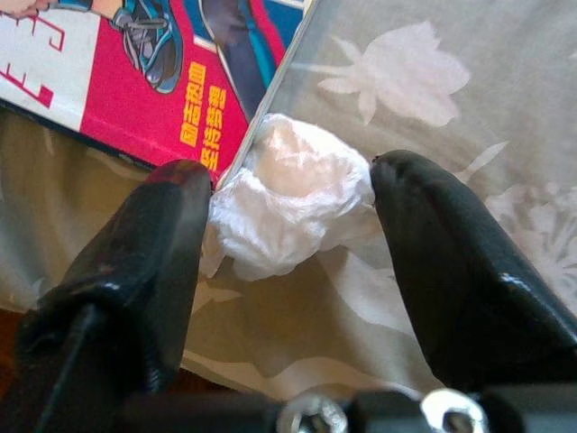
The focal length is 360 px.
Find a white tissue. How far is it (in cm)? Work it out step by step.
Position in the image: (299, 198)
Opposite edges: (216, 192), (374, 209)
Span in pixels = √((374 - 216)² + (209 - 192)²) = 159 px
Physical span ≈ 4.7 cm
Distance from the camera = focal length × physical span / span in pixels = 360 × 4.7 / 159 = 10.6 cm
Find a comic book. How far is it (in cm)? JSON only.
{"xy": [159, 81], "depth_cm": 11.4}
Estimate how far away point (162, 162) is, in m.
0.111
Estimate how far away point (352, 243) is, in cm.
11.3
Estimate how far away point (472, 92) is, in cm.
11.8
